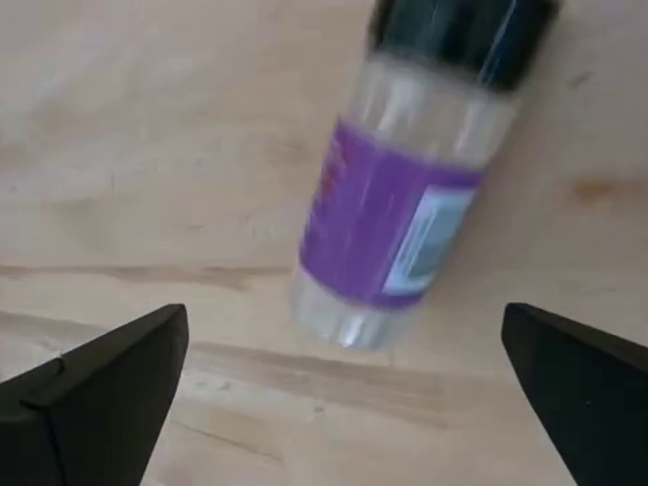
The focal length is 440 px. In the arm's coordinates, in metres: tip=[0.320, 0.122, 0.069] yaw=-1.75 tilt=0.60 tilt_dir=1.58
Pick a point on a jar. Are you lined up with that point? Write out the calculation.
Jar: pixel (408, 218)
Spot straight below the gripper: (388, 276)
Error right in the image ≈ 0.003 m
Error up in the image ≈ 0.019 m
Image right, in the arm's axes = (cos(yaw), sin(yaw)) = (cos(-1.75), sin(-1.75)) = (-0.178, -0.984)
Image up, in the arm's axes = (-sin(yaw), cos(yaw)) = (0.984, -0.178)
Move = error right × image right + error up × image up = 0.003 × (-0.178, -0.984) + 0.019 × (0.984, -0.178) = (0.018, -0.006) m
New position = tip + move = (0.320, 0.122) + (0.018, -0.006) = (0.338, 0.116) m
Length of the move = √(0.018² + (-0.006)²) = 0.019 m
Lined up (within 0.02 m)? 0.019 < 0.02, so yes
